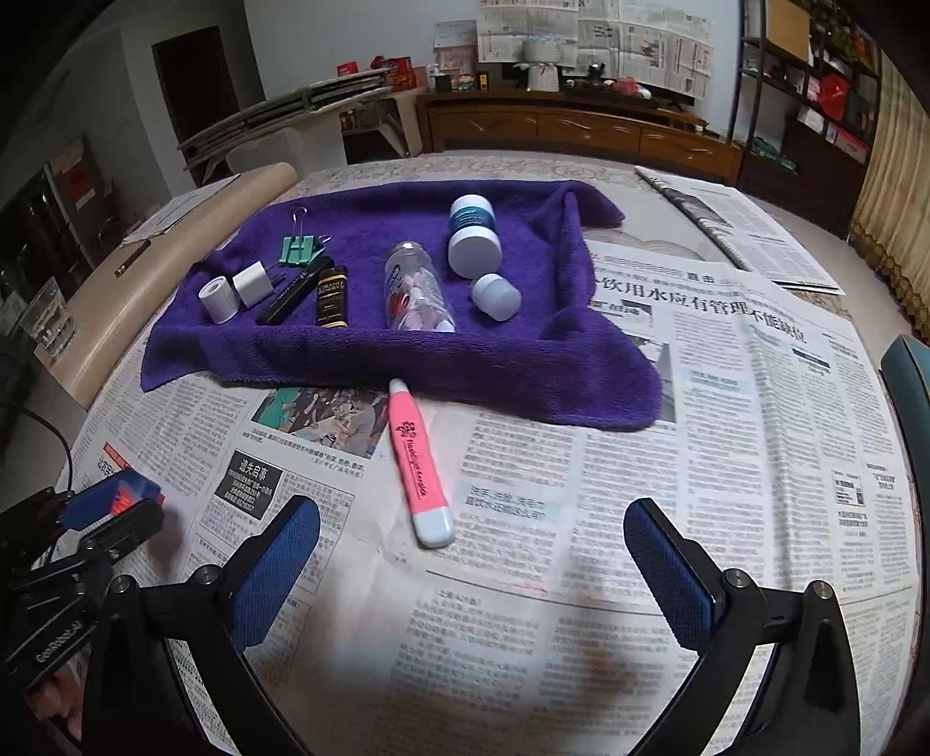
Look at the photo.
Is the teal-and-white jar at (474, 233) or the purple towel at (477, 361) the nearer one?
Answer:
the purple towel
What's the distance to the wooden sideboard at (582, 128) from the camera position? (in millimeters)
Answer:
1434 mm
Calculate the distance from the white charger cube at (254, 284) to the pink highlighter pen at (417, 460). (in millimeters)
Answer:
211 mm
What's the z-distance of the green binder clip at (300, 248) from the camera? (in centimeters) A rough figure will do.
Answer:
27 cm
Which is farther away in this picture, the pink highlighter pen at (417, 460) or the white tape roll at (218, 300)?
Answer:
the white tape roll
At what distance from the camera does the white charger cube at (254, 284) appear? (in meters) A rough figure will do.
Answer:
0.24 m
